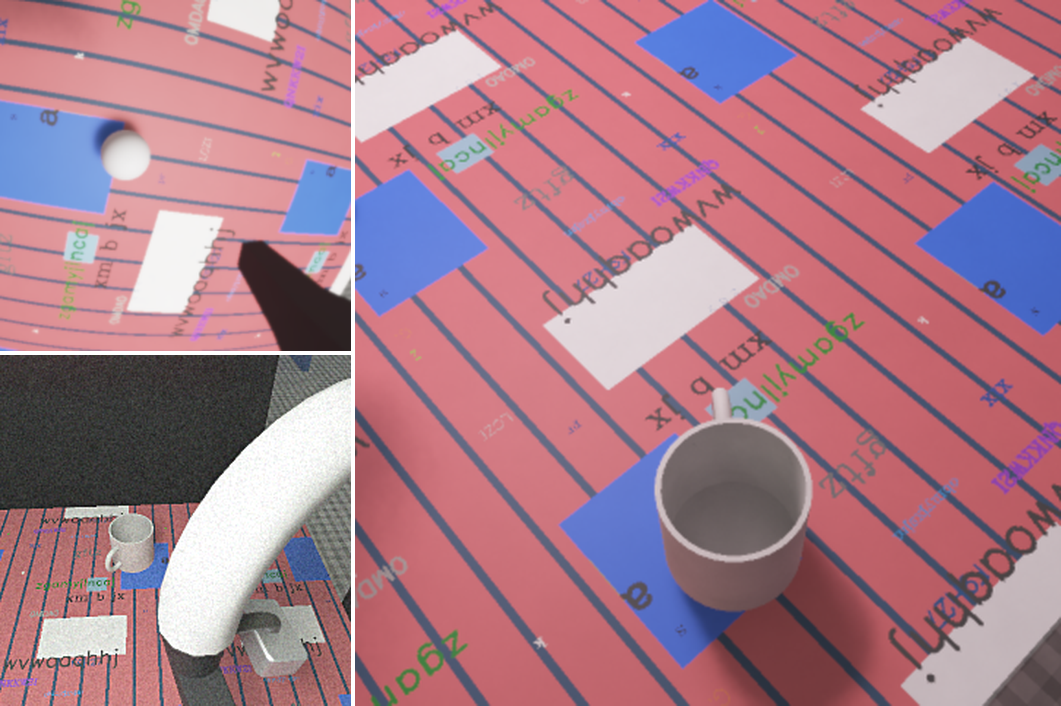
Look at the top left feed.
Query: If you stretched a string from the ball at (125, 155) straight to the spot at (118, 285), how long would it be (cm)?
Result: Close to 17.6 cm.
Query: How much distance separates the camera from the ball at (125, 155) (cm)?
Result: Estimated at 25.4 cm.
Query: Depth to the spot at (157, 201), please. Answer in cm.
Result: Its depth is about 32.5 cm.
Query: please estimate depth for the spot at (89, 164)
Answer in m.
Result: 0.291 m or so.
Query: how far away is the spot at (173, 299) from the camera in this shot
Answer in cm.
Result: Depth: 38.4 cm.
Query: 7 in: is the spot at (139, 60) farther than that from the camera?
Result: yes
